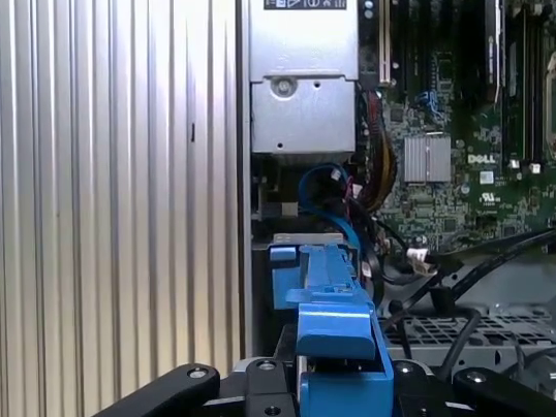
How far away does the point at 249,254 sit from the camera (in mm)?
248

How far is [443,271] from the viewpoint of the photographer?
36.6cm

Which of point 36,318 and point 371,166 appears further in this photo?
point 36,318

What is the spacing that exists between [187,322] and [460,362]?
261 millimetres

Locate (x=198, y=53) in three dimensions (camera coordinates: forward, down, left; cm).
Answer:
(42.1, -15.8, 8.0)

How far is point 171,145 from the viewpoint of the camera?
424 millimetres

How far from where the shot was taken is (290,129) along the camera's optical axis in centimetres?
24.8

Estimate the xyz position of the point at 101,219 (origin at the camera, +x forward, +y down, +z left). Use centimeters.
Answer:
(42.6, 1.1, 18.0)

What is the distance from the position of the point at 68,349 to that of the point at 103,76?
284 mm

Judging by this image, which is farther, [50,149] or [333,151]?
[50,149]

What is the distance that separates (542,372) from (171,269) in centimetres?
33.3

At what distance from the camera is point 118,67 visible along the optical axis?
424 millimetres

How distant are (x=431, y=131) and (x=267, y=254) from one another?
21.9 cm

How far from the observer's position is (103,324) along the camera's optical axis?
0.426 metres

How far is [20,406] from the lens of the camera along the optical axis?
0.434 metres

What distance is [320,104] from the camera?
0.246m

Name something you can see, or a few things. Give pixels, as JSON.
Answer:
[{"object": "blue cable", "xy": [348, 230]}]

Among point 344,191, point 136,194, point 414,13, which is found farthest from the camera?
point 136,194
